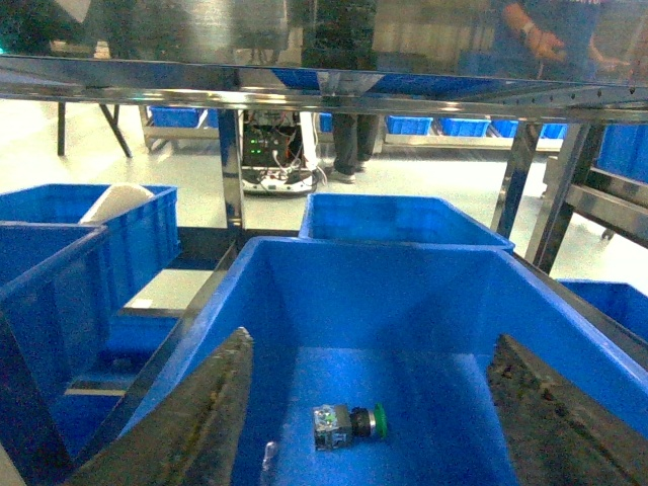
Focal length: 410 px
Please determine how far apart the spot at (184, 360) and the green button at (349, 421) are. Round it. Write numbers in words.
Twenty-two centimetres
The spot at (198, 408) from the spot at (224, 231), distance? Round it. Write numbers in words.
Ninety-eight centimetres
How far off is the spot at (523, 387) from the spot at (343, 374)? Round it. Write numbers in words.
Fifty centimetres
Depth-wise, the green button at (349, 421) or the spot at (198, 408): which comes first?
The spot at (198, 408)
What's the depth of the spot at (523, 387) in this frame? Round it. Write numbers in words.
Eight centimetres
